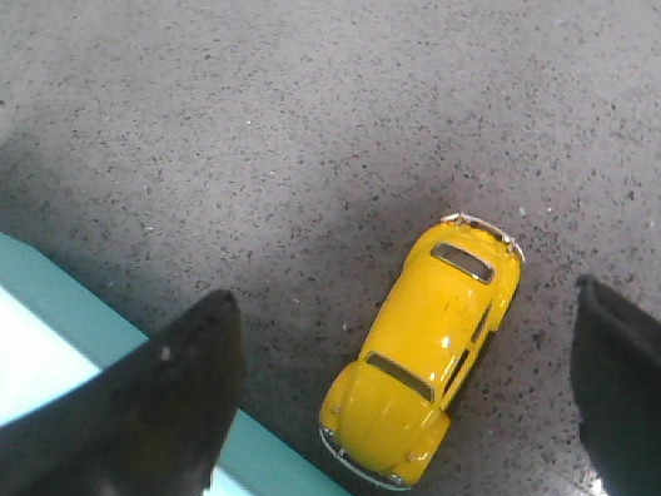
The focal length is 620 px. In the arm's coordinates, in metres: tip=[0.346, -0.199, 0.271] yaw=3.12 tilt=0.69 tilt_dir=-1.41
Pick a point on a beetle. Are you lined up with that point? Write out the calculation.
Beetle: at (426, 348)
Going straight down, the gripper lands at: (433, 375)
Error right in the image ≈ -0.003 m
Error up in the image ≈ 0.009 m
Image right, in the arm's axes = (cos(yaw), sin(yaw)) = (cos(3.12), sin(3.12)) = (-1.000, 0.022)
Image up, in the arm's axes = (-sin(yaw), cos(yaw)) = (-0.022, -1.000)
Move = error right × image right + error up × image up = -0.003 × (-1.000, 0.022) + 0.009 × (-0.022, -1.000) = (0.003, -0.009) m
New position = tip + move = (0.346, -0.199) + (0.003, -0.009) = (0.349, -0.208) m
Distance to move = √(0.003² + (-0.009)²) = 0.009 m
Lined up (within 0.02 m)? 0.009 < 0.02, so yes
